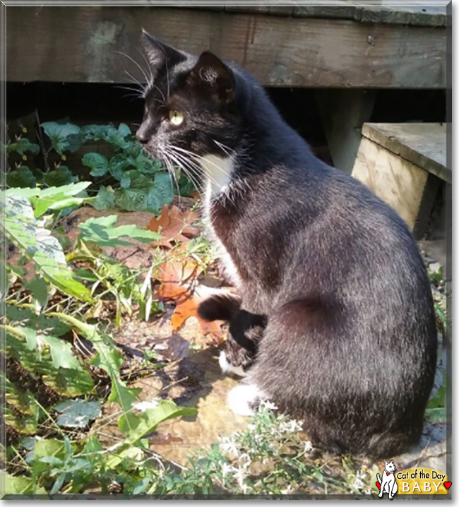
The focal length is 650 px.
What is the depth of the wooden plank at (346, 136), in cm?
107.0
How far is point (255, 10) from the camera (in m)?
0.84
